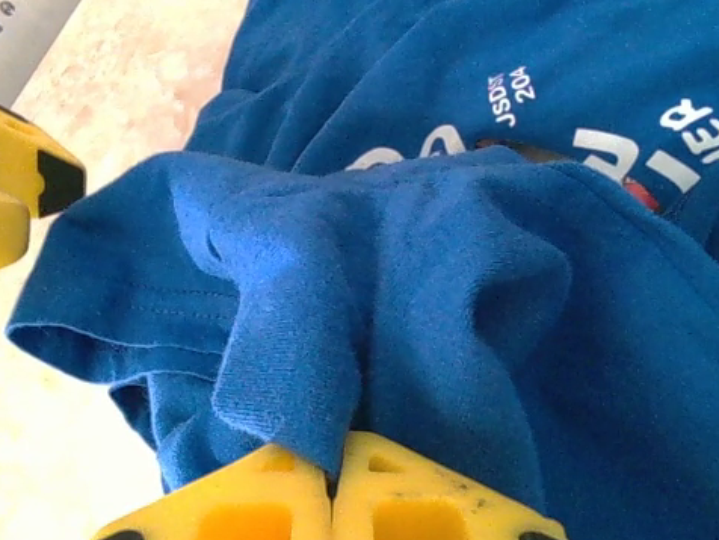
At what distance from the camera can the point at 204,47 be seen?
42.3 centimetres

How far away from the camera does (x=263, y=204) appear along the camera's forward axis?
0.116m

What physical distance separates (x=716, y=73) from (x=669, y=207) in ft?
0.175

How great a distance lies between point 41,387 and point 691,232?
0.367 m

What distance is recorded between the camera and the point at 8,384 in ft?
1.285

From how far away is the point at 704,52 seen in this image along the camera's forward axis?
21.1cm

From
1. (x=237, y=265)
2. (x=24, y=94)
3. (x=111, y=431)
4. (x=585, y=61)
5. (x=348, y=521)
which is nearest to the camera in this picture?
(x=348, y=521)

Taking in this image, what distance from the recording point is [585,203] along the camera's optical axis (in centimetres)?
12.6

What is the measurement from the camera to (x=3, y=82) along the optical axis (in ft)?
2.013

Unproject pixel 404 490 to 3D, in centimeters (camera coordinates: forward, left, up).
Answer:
(7.4, -0.5, -2.7)

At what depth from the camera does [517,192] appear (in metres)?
0.119

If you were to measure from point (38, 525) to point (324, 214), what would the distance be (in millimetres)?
312

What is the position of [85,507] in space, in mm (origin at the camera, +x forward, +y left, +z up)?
(309, 144, -125)

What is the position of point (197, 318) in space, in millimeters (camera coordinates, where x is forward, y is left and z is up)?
(152, 42, -12)

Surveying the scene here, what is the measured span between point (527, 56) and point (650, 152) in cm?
6.7

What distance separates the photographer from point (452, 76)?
0.258m

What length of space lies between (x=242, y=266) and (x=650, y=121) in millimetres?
171

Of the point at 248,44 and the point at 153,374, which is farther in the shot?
the point at 248,44

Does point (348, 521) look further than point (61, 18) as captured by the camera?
No

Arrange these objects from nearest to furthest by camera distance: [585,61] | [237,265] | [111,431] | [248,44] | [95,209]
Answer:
[237,265]
[95,209]
[585,61]
[111,431]
[248,44]

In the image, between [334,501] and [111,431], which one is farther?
[111,431]

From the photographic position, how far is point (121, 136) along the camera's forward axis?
439mm

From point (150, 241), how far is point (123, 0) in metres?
0.486
